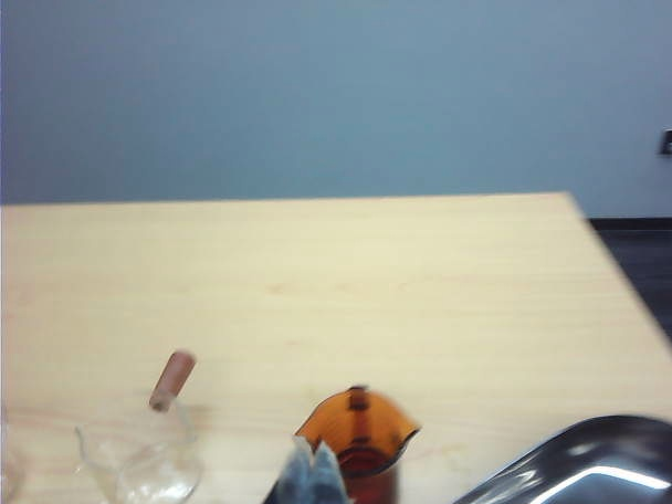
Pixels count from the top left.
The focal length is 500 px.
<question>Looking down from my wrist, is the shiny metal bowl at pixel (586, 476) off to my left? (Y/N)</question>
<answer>N</answer>
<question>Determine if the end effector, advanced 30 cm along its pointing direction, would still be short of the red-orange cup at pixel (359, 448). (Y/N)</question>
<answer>N</answer>
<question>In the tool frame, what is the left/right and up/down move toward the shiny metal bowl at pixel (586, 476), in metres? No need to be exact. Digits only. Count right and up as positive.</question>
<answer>[0.14, -0.17]</answer>
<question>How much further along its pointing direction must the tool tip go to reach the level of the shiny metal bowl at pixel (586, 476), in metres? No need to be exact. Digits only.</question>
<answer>0.12</answer>
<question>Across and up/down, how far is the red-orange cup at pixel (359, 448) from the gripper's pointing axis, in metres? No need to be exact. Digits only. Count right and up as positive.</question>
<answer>[0.01, -0.20]</answer>
